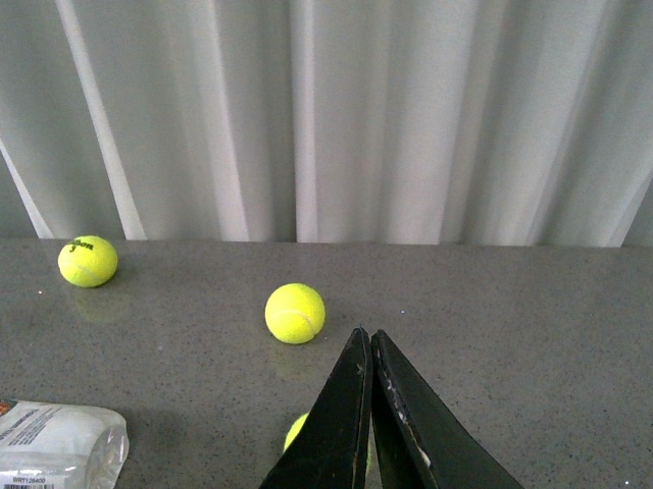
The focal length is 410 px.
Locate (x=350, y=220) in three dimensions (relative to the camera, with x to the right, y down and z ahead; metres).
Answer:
(0.038, -0.047, 0.667)

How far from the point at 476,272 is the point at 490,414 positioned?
250 millimetres

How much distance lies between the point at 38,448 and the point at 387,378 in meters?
0.312

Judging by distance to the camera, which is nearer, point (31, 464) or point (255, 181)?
point (31, 464)

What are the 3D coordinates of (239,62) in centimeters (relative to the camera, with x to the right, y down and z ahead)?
(-11.2, -23.8, 51.5)

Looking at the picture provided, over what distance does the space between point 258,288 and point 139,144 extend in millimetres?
271

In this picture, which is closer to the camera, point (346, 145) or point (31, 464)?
point (31, 464)

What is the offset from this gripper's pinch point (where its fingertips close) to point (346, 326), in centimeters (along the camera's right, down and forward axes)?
(1.6, 7.1, 39.4)

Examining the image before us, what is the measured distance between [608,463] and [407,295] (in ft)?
0.885

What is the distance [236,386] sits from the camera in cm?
41.5

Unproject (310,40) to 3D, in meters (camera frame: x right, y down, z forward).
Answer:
(-0.020, -0.252, 0.486)

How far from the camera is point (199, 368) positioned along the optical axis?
0.436 m

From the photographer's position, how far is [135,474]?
33.6 cm

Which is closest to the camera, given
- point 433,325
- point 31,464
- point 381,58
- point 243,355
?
point 31,464

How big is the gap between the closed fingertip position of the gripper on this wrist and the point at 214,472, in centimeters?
30.7

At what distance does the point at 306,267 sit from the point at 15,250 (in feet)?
1.514

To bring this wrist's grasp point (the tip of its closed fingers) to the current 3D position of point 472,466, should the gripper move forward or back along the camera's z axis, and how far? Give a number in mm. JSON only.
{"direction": "back", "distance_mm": 41}

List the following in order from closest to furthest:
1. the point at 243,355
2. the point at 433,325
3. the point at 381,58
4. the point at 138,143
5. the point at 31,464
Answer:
1. the point at 31,464
2. the point at 243,355
3. the point at 433,325
4. the point at 381,58
5. the point at 138,143

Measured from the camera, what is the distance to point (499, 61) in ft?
1.798

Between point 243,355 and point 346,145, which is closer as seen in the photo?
point 243,355

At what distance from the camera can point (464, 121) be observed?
57.3 centimetres

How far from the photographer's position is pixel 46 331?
0.483 metres

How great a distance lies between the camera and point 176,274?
584 mm

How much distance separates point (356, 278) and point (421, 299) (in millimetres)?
96

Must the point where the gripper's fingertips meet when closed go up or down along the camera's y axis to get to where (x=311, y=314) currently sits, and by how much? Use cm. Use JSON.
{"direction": "down", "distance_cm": 4.8}

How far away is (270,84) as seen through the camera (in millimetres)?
560

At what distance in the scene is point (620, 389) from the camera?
0.421 metres
